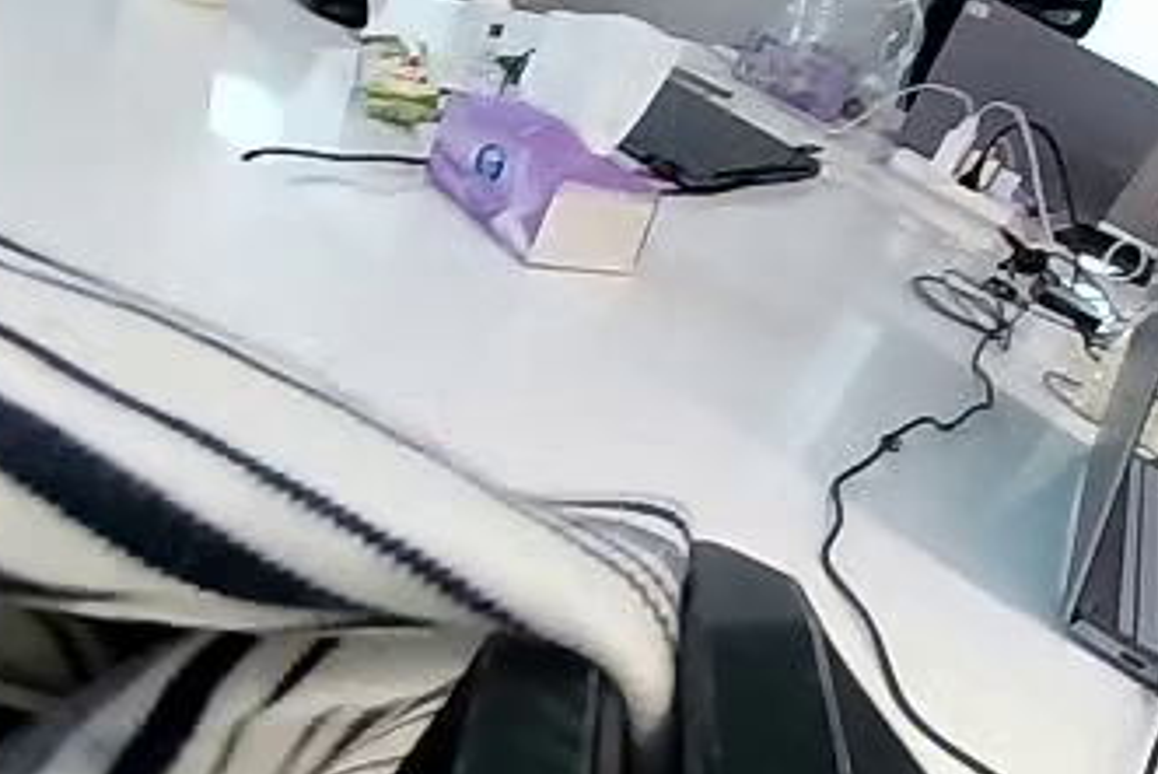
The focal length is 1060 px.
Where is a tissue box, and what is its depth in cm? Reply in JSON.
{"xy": [561, 208], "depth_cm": 60.8}
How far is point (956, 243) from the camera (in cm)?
114.9
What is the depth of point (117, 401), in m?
0.072
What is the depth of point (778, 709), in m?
0.068
